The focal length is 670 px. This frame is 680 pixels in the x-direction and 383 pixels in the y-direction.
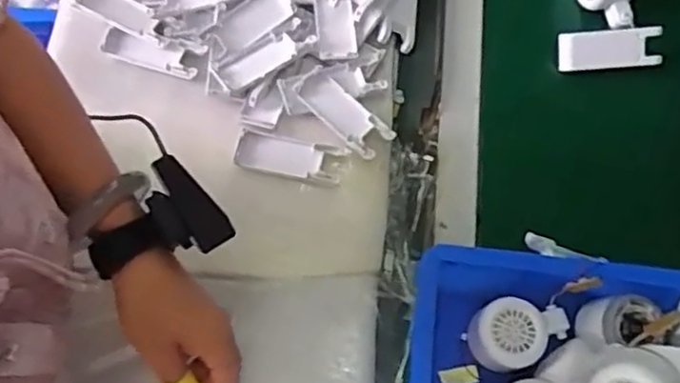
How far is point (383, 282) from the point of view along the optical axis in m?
0.611

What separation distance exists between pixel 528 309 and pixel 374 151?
0.665 feet

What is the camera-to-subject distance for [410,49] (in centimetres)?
70.3

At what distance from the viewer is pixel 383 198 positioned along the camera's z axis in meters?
0.635

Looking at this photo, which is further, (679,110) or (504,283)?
(679,110)

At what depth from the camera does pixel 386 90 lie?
0.683 metres

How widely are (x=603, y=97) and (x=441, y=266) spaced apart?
288 millimetres

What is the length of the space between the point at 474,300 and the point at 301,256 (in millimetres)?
162

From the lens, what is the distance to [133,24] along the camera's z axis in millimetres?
685

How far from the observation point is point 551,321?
0.568m

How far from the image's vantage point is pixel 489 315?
1.834ft

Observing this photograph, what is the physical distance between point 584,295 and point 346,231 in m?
0.222

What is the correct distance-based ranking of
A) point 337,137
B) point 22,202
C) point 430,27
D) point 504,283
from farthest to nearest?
point 430,27
point 337,137
point 504,283
point 22,202

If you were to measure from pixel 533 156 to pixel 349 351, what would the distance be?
336 millimetres

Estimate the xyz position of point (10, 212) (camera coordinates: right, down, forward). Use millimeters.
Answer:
(-168, 11, 342)

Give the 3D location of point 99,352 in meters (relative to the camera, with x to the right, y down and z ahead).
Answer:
(-0.200, 0.134, 0.556)

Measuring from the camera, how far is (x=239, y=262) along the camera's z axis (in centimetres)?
61.3

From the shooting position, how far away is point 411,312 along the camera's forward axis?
1.982 feet

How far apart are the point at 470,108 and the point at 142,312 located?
387mm

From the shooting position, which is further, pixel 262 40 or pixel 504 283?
pixel 262 40

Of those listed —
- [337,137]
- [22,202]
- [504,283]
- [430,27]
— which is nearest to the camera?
[22,202]

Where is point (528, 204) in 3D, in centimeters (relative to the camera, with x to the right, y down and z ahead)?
(22.6, 1.5, 80.2)

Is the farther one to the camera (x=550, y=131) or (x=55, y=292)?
(x=550, y=131)
